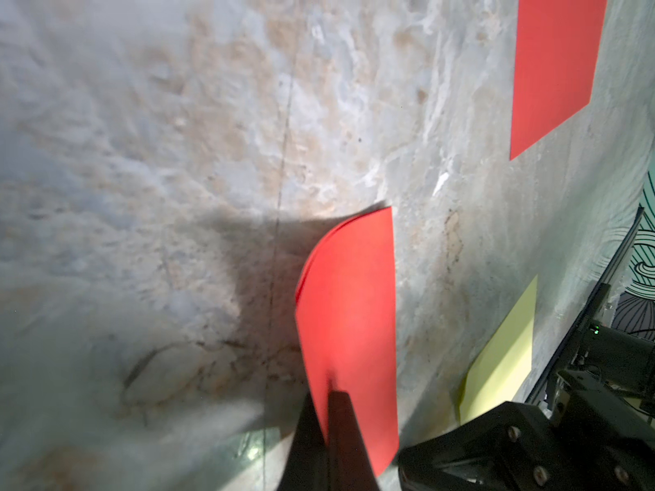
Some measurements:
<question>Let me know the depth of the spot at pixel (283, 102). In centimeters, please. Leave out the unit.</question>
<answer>6.8</answer>
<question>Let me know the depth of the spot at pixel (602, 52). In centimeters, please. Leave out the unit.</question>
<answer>19.3</answer>
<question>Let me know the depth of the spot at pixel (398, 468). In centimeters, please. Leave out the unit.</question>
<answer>15.0</answer>
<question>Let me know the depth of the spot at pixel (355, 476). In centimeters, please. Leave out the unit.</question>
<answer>6.1</answer>
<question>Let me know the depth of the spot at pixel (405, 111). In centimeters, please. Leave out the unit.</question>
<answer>9.3</answer>
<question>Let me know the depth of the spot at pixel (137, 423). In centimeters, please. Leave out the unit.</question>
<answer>6.3</answer>
